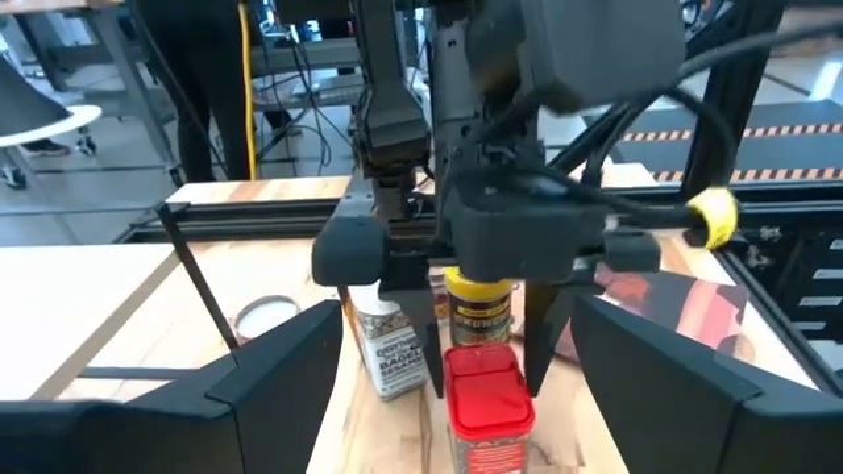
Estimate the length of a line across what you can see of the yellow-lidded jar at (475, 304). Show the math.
True size ~ 4.4 cm
Edges: (450, 307), (510, 301)
Size in pixels = sqrt((510 - 450)**2 + (307 - 301)**2) = 60 px
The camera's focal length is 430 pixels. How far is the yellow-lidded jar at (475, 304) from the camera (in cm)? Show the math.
Distance = focal length * true size / size in pixels = 430 * 4.4 / 60 = 31.5 cm
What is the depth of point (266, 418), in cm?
6.6
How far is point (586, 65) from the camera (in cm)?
13.9
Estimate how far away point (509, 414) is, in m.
0.238
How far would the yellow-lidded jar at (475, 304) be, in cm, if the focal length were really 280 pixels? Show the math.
Distance = focal length * true size / size in pixels = 280 * 4.4 / 60 = 20.5 cm
